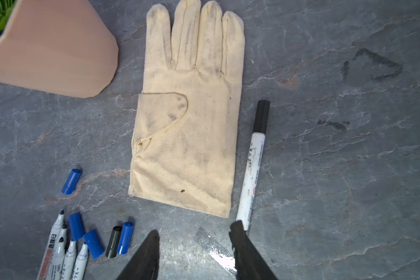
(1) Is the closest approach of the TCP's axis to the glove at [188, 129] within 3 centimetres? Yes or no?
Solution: Yes
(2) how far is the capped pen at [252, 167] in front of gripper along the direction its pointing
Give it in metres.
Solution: About 0.086 metres.
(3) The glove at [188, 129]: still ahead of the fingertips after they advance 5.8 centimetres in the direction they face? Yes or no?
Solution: Yes
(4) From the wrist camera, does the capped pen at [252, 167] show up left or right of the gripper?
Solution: Going by the photo, right.
